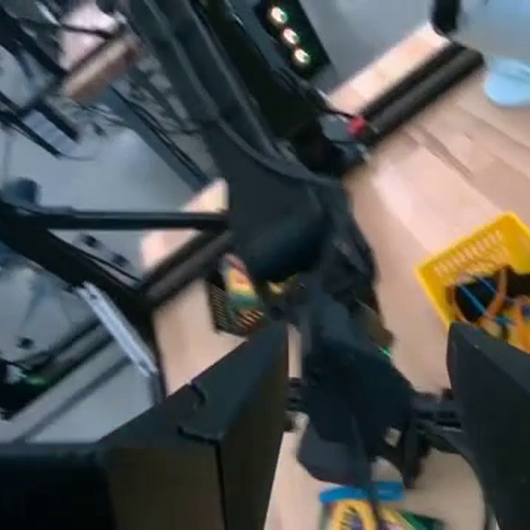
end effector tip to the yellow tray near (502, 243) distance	414 millimeters.
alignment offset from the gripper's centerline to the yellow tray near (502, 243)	Right: 166 millimeters, then down: 97 millimeters.
